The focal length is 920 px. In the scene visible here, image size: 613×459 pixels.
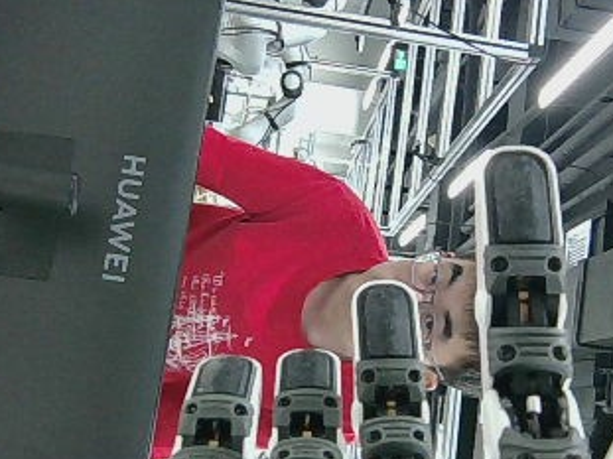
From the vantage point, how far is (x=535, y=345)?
0.195 m

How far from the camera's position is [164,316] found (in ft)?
2.370

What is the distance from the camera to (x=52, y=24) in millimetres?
803

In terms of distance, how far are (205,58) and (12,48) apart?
16.6cm

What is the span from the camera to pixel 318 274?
4.383ft

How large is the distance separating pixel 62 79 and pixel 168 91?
91mm

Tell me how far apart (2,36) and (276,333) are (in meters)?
0.651

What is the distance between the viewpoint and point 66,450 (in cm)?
69.0

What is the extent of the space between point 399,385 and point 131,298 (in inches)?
20.63

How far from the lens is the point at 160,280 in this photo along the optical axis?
0.730 metres

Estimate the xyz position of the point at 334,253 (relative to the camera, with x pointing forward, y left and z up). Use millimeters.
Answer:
(1343, -41, -35)

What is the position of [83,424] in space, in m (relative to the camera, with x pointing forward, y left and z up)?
(0.696, 0.170, -0.150)

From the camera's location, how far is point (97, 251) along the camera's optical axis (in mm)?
738

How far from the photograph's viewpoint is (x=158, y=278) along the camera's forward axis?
73.1 cm

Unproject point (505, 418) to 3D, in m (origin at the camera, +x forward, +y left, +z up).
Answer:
(0.189, -0.042, -0.040)

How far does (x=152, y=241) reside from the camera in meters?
0.740

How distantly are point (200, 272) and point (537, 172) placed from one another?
3.802 ft

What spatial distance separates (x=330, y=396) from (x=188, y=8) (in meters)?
0.618
